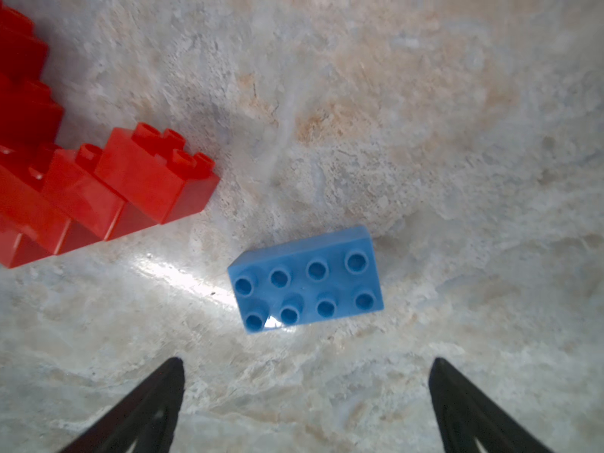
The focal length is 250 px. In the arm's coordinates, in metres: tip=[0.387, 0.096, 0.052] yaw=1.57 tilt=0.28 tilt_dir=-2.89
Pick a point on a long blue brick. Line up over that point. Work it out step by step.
Long blue brick: at (305, 280)
Going straight down, the gripper lands at: (319, 314)
Error right in the image ≈ -0.005 m
Error up in the image ≈ 0.026 m
Image right, in the arm's axes = (cos(yaw), sin(yaw)) = (cos(1.57), sin(1.57)) = (0.001, 1.000)
Image up, in the arm's axes = (-sin(yaw), cos(yaw)) = (-1.000, 0.001)
Move = error right × image right + error up × image up = -0.005 × (0.001, 1.000) + 0.026 × (-1.000, 0.001) = (-0.026, -0.005) m
Goal = tip + move = (0.387, 0.096) + (-0.026, -0.005) = (0.361, 0.091) m
Length of the move = √((-0.026)² + (-0.005)²) = 0.026 m
Already lined up (within 0.02 m)? 0.026 ≥ 0.02, so no
